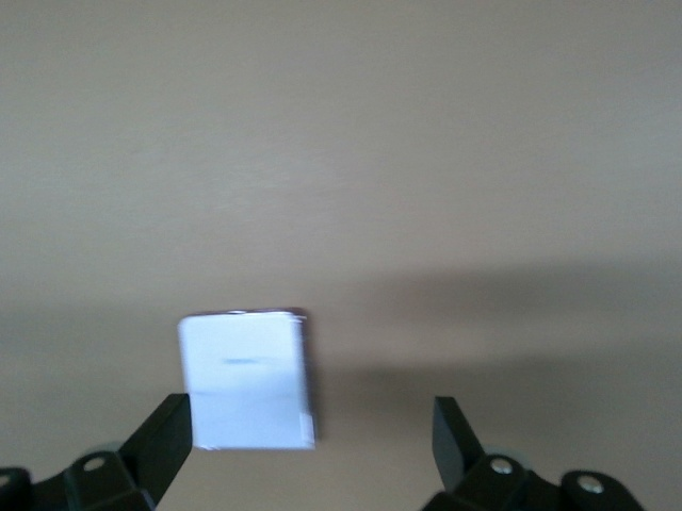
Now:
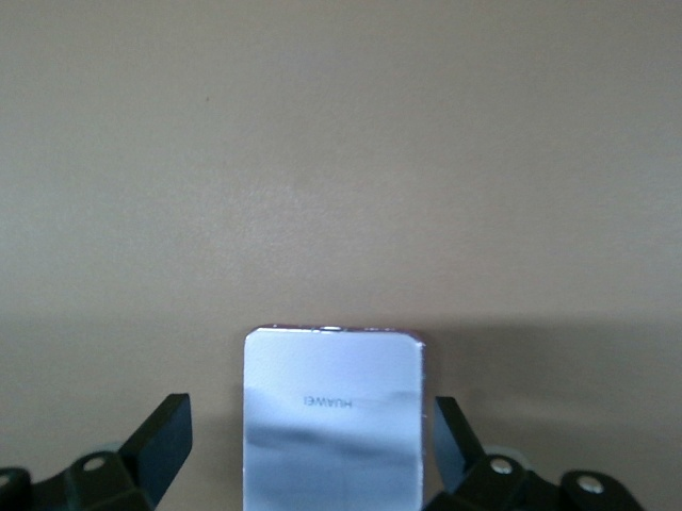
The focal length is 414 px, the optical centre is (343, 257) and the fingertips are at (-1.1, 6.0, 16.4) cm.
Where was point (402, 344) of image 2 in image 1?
[284, 319]
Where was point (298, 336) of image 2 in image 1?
[214, 320]
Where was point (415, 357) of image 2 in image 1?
[292, 327]
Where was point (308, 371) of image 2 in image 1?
[223, 343]
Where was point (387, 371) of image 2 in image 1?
[276, 337]
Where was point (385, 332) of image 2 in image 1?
[272, 312]
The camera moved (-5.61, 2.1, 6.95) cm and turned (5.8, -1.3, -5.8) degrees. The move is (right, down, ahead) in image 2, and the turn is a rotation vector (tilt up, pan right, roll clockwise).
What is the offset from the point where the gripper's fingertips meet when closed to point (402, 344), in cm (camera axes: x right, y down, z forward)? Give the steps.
Same point in image 1: (284, 319)
Lens distortion: small
Corrected for the turn = (284, 319) rotated by (-5.8, 1.3, 5.8) degrees = (284, 356)
Disparity in x = 284 - 402 = -118 px
Pixels from centre = 284 - 343 = -59 px
Depth = (focal length * move right - pixels from centre * move ahead) / disparity = (414 * (-5.61) - (-59) * 6.95) / (-118) = (-2322.54 - (-410.05)) / (-118) = -1912.49 / (-118) = 16.2 cm
Right of the camera = (x - centre x) * depth / focal length = (402 - 343) * 16.2 / 414 = 2.3 cm
Down from the camera = (y - centre y) * depth / focal length = (344 - 257) * 16.2 / 414 = 3.4 cm
From the fingertips = (right, down, depth) - fingertips = (2.3, 3.4, 16.2) - (-1.1, 6.0, 16.4) = (3.4, -2.6, -0.2) cm
Between the fingers? no
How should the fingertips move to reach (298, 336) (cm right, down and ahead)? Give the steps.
Same point in image 1: (214, 320)
Lens distortion: small
Corrected for the turn = (214, 320) rotated by (-5.8, 1.3, 5.8) degrees = (214, 350)
Disparity in x = 214 - 298 = -84 px
Pixels from centre = 214 - 343 = -129 px
Depth = (focal length * move right - pixels from centre * move ahead) / disparity = (414 * (-5.61) - (-129) * 6.95) / (-84) = (-2322.54 - (-896.55)) / (-84) = -1425.99 / (-84) = 17.0 cm
Right of the camera = (x - centre x) * depth / focal length = (298 - 343) * 17.0 / 414 = -1.8 cm
Down from the camera = (y - centre y) * depth / focal length = (336 - 257) * 17.0 / 414 = 3.2 cm
From the fingertips = (right, down, depth) - fingertips = (-1.8, 3.2, 17.0) - (-1.1, 6.0, 16.4) = (-0.7, -2.8, 0.6) cm
Between the fingers? no
